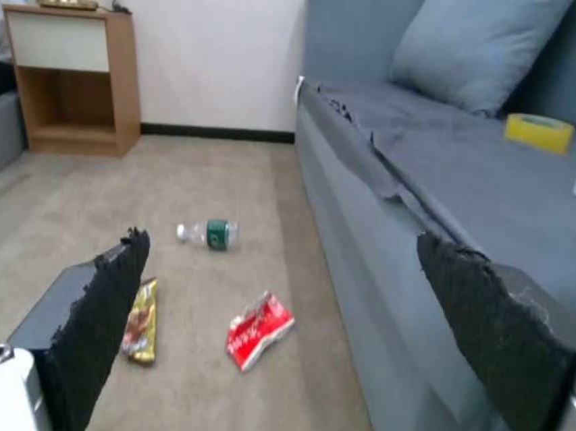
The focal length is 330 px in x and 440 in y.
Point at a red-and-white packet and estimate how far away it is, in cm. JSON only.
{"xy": [267, 321], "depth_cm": 72.2}
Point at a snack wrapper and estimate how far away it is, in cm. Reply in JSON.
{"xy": [138, 342], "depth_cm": 66.6}
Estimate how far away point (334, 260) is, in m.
0.801
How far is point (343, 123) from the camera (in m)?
0.789
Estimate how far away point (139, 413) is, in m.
0.566
